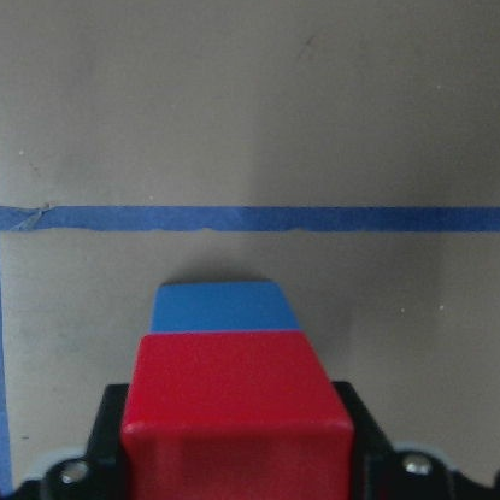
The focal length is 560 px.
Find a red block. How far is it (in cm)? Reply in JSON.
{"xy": [235, 416], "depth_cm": 12.1}
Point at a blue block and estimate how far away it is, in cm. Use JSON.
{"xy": [243, 306], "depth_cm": 19.5}
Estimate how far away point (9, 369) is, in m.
0.230
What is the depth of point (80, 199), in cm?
21.7
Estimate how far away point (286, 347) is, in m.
0.150
